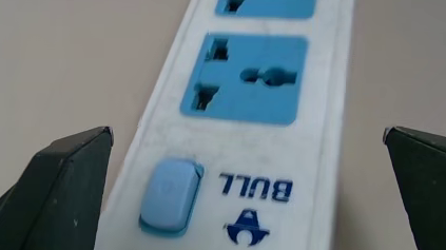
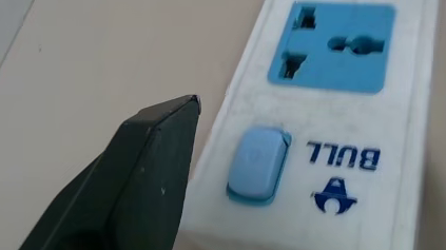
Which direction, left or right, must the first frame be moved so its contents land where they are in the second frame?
right
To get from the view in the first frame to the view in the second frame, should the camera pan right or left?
left
